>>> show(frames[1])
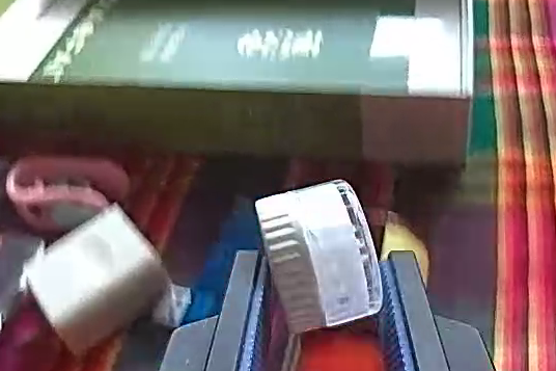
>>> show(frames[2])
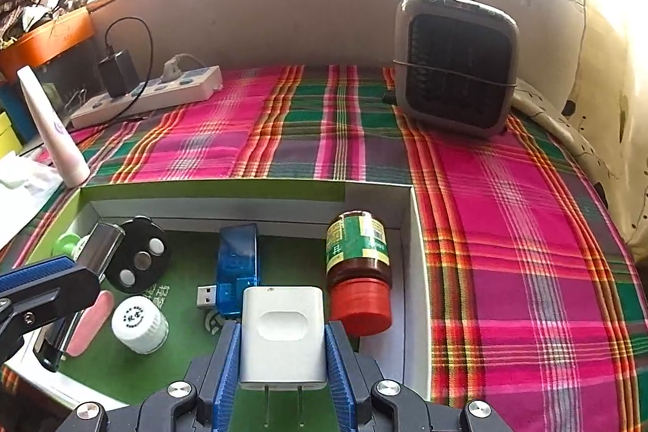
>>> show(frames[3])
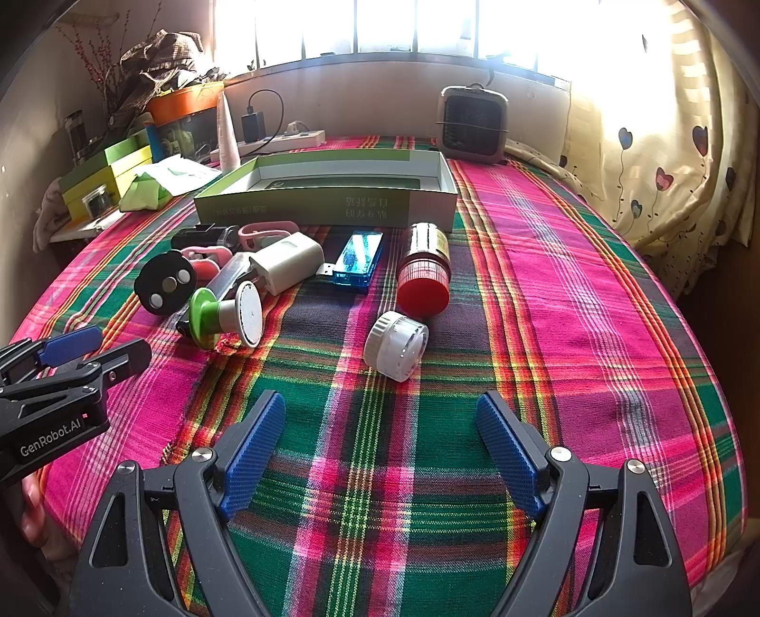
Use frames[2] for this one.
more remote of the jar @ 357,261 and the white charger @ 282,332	The jar
